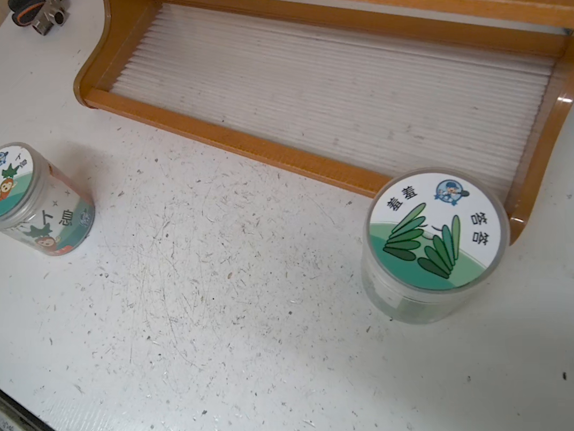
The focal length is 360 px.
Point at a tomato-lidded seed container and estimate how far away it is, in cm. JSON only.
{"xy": [26, 200], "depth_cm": 34.0}
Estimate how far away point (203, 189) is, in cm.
39.1
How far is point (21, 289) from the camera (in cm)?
41.4
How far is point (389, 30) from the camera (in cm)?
38.9
